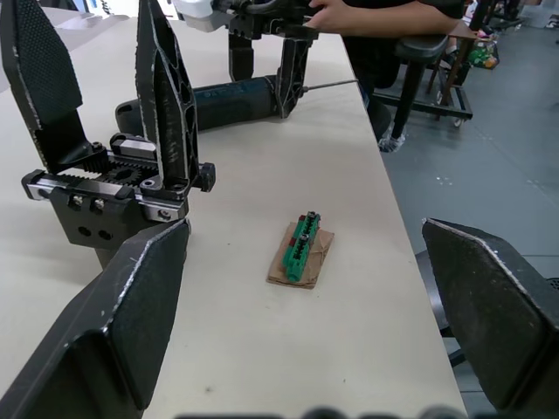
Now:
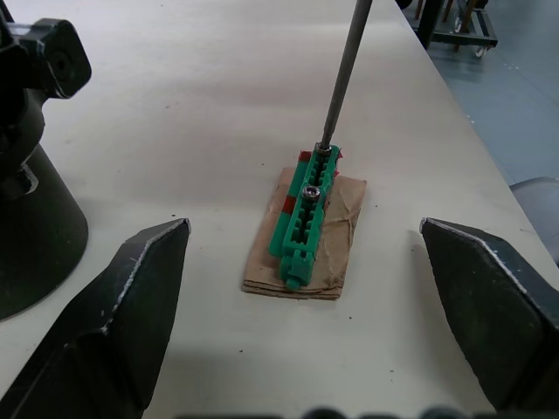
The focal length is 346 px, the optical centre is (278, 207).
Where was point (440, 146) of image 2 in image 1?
[377, 215]
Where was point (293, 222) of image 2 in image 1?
[294, 250]
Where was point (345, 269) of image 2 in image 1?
[318, 275]
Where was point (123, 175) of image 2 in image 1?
[200, 219]
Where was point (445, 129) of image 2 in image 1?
[383, 205]
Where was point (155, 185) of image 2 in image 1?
[218, 226]
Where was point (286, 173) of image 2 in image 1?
[291, 226]
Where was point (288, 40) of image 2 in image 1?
[294, 136]
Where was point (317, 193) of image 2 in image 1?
[307, 237]
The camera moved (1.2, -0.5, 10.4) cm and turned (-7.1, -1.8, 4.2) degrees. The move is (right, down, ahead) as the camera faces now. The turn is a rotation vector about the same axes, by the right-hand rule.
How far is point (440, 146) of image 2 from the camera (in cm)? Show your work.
Match in image 1: (377, 215)
Lens distortion: small
With the camera's turn undone = (377, 215) rotated by (7.1, 1.8, -4.2) degrees = (388, 164)
Parallax in x = 388 − 440 = -52 px
Pixels from centre = 388 − 278 = 110 px
Depth = (focal length × move right − pixels from centre × move ahead) / parallax = (346 × 1.2 − 110 × 10.4) / (-52) = (415.2 − 1144) / (-52) = -728.8 / (-52) = 14.0 cm
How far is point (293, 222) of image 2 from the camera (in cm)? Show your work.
Match in image 1: (294, 250)
Lens distortion: small
With the camera's turn undone = (294, 250) rotated by (7.1, 1.8, -4.2) degrees = (306, 205)
Parallax in y = 205 − 222 = -17 px
Pixels from centre = 205 − 207 = -2 px
Depth = (focal length × move down − pixels from centre × move ahead) / parallax = (346 × (-0.5) − (-2) × 10.4) / (-17) = (-173 − (-20.8)) / (-17) = -152.2 / (-17) = 9.0 cm
